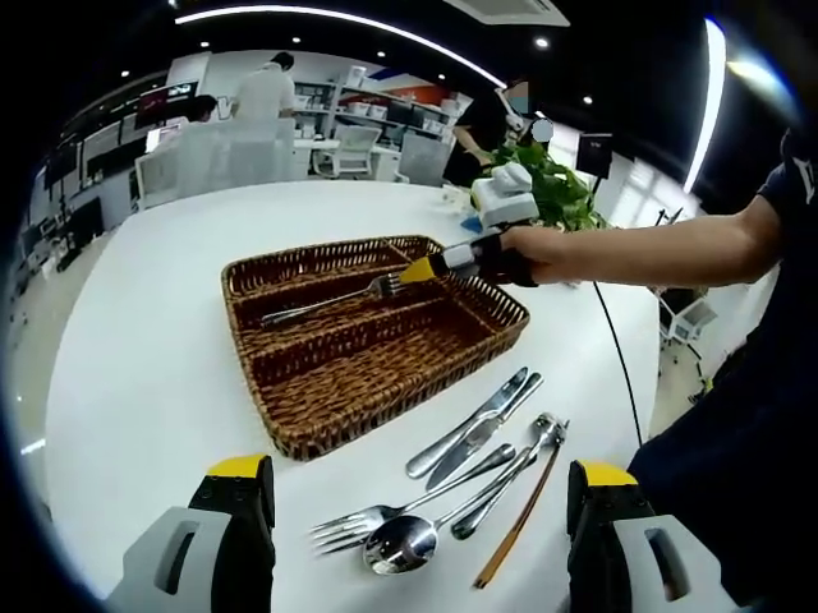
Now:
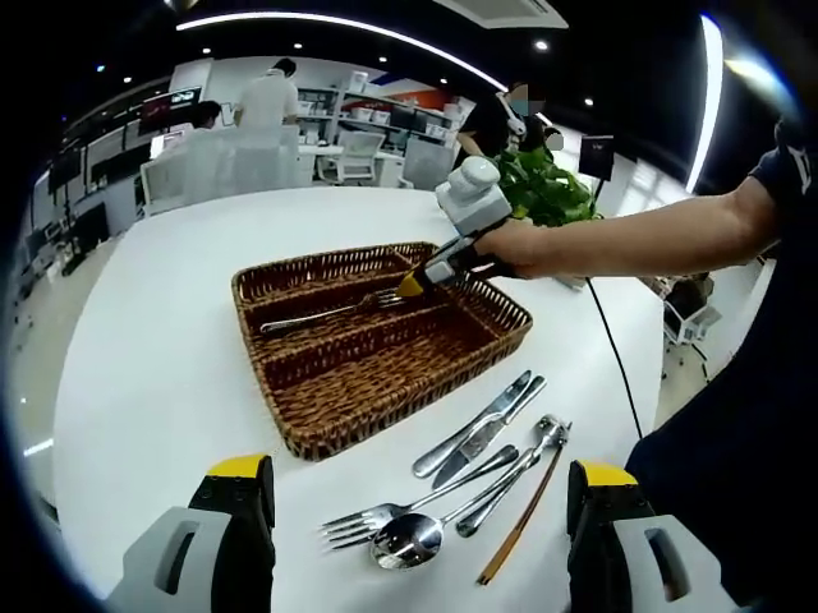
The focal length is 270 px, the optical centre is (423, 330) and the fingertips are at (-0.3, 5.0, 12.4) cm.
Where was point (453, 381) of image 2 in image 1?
[448, 377]
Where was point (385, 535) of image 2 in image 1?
[376, 541]
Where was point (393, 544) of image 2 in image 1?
[385, 550]
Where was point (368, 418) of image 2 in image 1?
[360, 416]
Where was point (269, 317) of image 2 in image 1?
[259, 310]
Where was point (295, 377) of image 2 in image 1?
[285, 373]
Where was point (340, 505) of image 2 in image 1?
[331, 507]
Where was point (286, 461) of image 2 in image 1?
[277, 461]
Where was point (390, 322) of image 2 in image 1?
[383, 316]
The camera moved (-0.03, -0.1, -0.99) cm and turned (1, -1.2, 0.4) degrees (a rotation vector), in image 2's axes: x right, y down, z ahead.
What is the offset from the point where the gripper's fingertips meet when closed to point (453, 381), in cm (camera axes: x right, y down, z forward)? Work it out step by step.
Match in image 1: (448, 377)
Lens distortion: small
With the camera's turn undone = (448, 377) rotated by (-1, 1.2, -0.4) degrees = (454, 382)
Disparity in x = 454 − 453 = 1 px, too small to triangulate
Depth ≈ 28.1 cm
Right of the camera = (x − centre x) × depth ÷ focal length = (453 − 423) × 28.1 ÷ 270 = 3.1 cm
Down from the camera = (y − centre y) × depth ÷ focal length = (381 − 330) × 28.1 ÷ 270 = 5.3 cm
From the fingertips = (right, down, depth) − fingertips = (3.1, 5.3, 28.1) − (-0.3, 5.0, 12.4) = (3.4, 0.3, 15.7) cm
Between the fingers? no
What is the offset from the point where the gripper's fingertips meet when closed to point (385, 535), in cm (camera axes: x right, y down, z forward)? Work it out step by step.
Match in image 1: (376, 541)
Lens distortion: too large to triangulate
Depth ≈ 14.5 cm
Right of the camera ≈ -2.7 cm
Down from the camera ≈ 14.2 cm
From the fingertips = (right, down, depth) − fingertips = (-2.7, 14.2, 14.5) − (-0.3, 5.0, 12.4) = (-2.4, 9.2, 2.1) cm
Between the fingers? no
